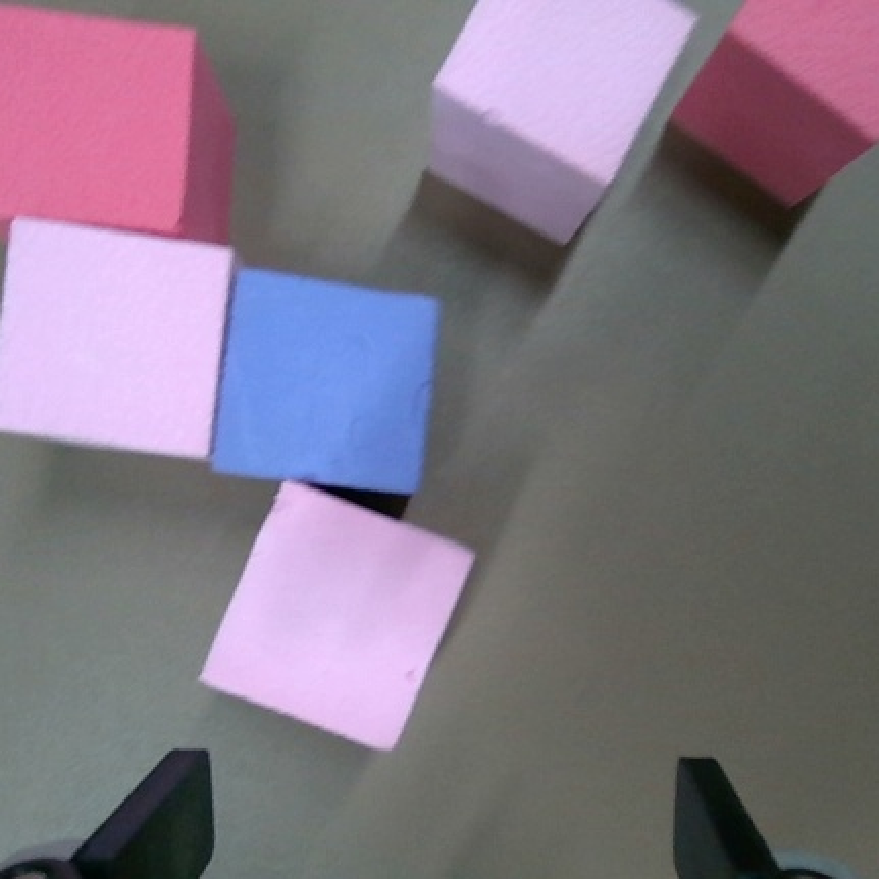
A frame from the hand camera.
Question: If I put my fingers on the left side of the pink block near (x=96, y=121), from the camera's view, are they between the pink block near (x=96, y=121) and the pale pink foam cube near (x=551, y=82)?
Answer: no

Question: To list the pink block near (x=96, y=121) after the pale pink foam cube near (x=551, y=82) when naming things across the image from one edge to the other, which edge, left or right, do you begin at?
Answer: right

